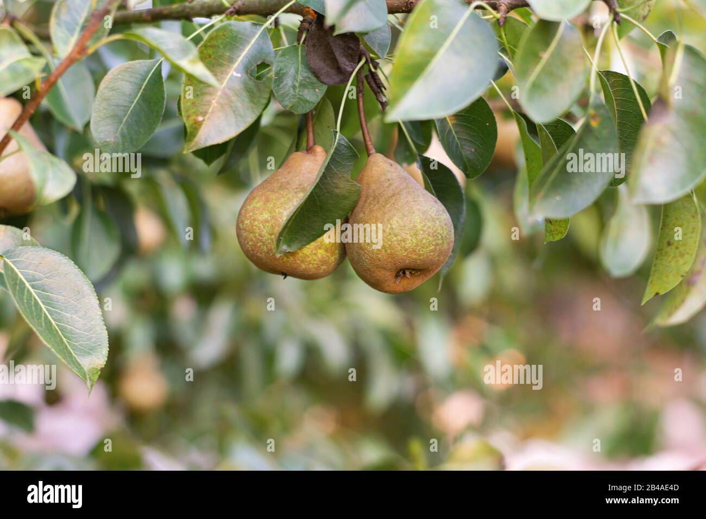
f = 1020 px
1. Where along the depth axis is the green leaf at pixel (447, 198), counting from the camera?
67.2 cm.
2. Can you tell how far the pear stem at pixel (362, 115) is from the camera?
61.0 cm.
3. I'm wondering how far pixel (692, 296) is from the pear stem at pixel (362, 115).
24.3 cm.
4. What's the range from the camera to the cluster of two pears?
58.4 cm.
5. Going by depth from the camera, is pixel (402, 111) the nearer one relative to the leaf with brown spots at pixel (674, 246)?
Yep.
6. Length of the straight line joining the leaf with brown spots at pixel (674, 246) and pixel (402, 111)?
21.3 cm.
